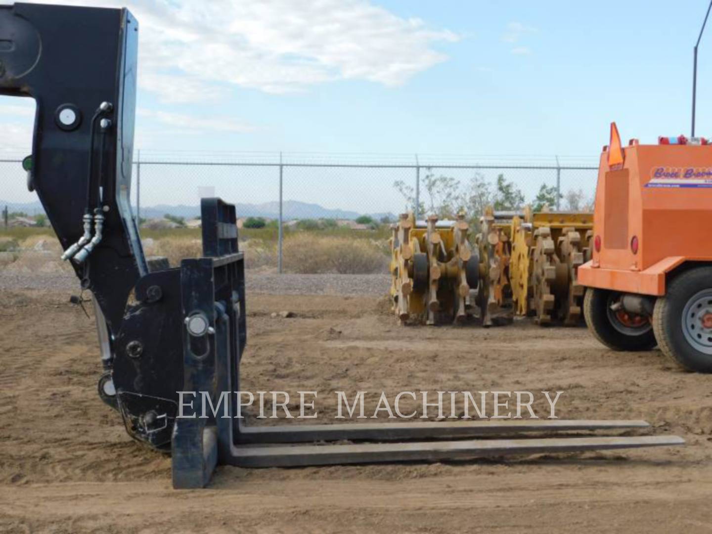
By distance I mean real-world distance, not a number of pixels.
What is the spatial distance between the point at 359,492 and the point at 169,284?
62.2 inches

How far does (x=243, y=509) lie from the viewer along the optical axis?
4.44 metres

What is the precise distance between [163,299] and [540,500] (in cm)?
235

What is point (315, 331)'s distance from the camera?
11.6 m

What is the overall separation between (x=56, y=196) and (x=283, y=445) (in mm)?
2132

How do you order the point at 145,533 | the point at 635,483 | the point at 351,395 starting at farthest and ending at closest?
the point at 351,395 > the point at 635,483 > the point at 145,533

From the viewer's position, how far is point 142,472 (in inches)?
201

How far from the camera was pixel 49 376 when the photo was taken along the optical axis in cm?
835

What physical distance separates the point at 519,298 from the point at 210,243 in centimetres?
871

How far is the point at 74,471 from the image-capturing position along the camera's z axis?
17.0 feet

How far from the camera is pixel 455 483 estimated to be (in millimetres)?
4930

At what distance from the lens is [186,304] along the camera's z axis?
4.78 meters

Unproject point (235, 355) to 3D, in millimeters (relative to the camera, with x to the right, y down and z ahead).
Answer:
(-808, 593, 5879)

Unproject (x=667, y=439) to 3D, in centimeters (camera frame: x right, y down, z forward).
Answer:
(201, 111, 568)

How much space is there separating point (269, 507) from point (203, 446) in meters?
0.63

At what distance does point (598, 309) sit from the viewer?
10055 mm

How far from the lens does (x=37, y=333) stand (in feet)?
36.8

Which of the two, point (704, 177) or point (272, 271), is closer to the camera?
point (704, 177)

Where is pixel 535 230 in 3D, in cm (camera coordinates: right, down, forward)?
(259, -53, 1271)

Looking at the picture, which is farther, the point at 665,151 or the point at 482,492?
the point at 665,151

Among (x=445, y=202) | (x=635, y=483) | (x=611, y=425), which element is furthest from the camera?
(x=445, y=202)

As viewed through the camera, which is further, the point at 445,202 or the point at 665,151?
the point at 445,202

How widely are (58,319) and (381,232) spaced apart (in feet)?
42.8
